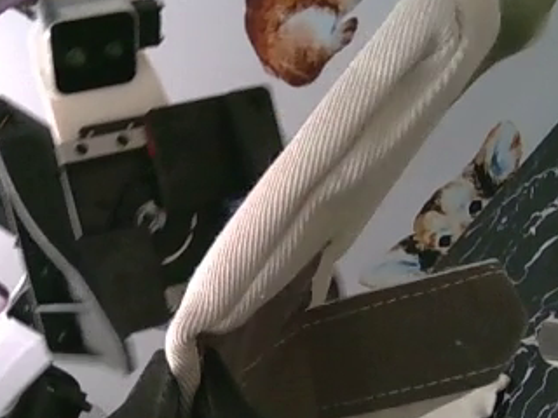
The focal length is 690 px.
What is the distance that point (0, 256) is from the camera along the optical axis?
0.870m

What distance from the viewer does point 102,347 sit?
25.8 cm

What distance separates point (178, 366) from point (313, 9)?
797 millimetres

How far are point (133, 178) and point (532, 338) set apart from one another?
53.9 centimetres

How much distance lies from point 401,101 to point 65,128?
0.739ft

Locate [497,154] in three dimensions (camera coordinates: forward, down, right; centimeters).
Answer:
(98.2, -7.3, 29.6)

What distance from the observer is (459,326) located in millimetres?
154

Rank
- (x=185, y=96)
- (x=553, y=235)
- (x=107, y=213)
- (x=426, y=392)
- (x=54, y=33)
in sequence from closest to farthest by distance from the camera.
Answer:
(x=426, y=392)
(x=54, y=33)
(x=107, y=213)
(x=553, y=235)
(x=185, y=96)

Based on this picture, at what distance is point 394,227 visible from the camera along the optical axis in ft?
3.236

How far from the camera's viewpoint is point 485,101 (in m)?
0.954

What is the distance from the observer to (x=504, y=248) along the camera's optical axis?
2.773ft

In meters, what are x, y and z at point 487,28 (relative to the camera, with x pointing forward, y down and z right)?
(0.122, -0.030, 0.034)

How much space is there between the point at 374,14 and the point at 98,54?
633 mm

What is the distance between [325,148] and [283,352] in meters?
0.051

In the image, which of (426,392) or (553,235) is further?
(553,235)

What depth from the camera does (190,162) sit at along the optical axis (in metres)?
0.323

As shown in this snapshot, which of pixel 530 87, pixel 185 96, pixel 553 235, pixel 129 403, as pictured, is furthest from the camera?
pixel 530 87

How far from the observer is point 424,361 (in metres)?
0.152

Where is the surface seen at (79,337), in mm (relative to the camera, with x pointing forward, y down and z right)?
(281, 54, -85)

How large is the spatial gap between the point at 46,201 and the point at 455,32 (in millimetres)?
204

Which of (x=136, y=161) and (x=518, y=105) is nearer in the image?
(x=136, y=161)

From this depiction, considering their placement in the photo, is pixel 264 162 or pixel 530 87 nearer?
pixel 264 162

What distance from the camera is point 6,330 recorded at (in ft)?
1.570
